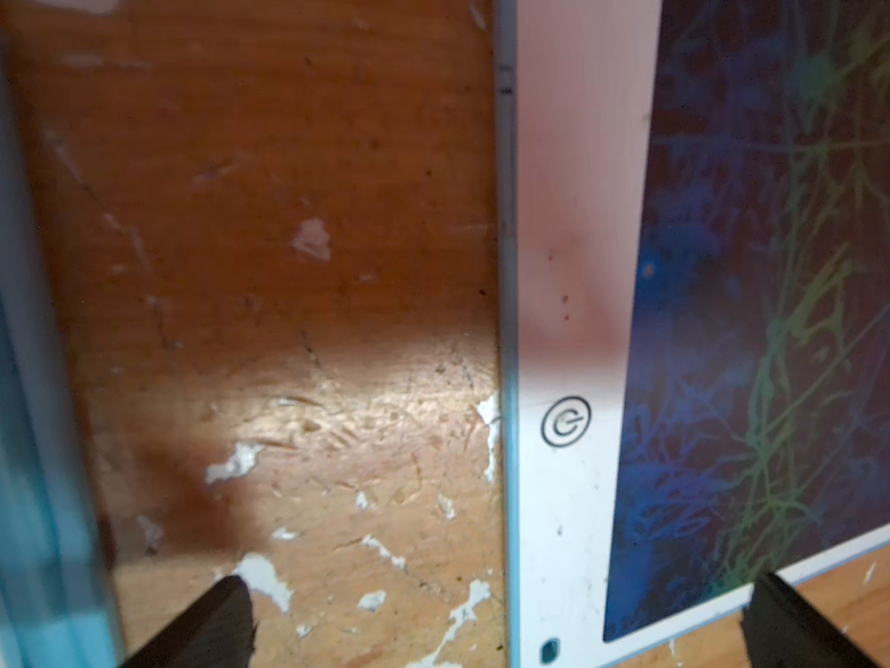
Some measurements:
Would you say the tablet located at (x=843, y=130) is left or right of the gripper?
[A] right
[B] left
A
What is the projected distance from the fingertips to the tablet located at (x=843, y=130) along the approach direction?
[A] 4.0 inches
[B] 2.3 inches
B
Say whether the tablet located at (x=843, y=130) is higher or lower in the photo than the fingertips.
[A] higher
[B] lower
A
